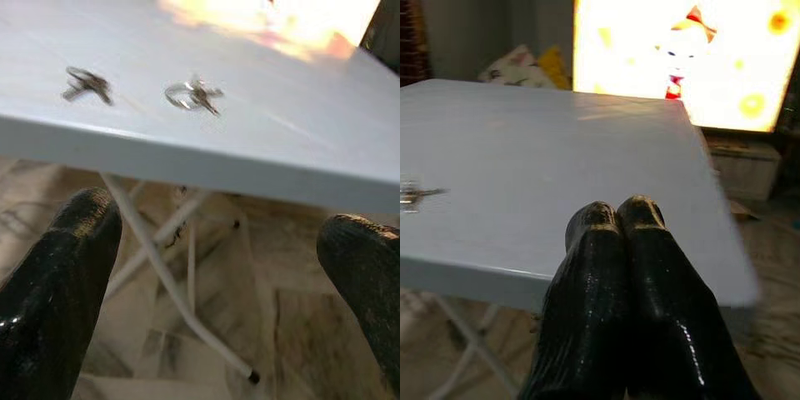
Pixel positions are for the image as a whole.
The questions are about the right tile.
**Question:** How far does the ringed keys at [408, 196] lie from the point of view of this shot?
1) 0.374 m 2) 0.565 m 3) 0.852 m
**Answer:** 1

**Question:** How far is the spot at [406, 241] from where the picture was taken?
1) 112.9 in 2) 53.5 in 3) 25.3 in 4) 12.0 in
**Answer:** 4

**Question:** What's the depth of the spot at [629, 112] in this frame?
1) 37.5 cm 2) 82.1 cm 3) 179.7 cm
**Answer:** 2

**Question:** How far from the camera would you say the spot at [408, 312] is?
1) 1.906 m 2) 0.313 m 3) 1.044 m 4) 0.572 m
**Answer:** 3

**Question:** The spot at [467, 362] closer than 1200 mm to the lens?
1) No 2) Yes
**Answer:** 2

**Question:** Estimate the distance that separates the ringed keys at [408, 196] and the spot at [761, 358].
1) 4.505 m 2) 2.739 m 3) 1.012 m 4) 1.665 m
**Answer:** 3

